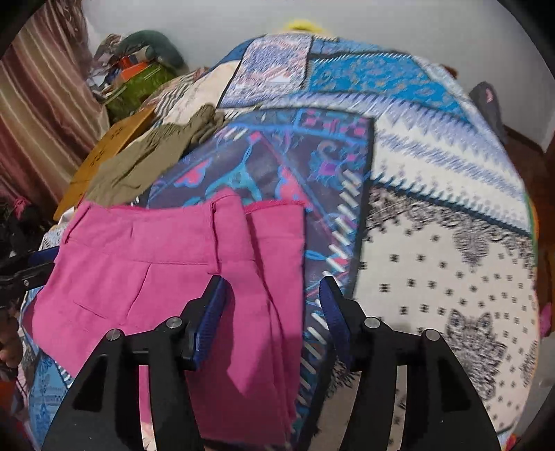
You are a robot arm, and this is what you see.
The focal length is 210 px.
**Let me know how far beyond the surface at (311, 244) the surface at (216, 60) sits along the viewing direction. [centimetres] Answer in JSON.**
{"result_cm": 98.7}

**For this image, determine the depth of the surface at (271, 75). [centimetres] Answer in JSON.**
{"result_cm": 35.6}

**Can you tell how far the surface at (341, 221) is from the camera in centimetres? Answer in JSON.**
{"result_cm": 15.1}

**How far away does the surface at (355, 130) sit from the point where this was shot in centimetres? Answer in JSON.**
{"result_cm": 16.8}

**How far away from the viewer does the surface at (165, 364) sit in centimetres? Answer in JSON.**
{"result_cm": 5.3}

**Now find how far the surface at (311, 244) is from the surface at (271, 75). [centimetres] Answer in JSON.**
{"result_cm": 38.8}

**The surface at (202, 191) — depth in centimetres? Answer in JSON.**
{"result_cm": 17.8}

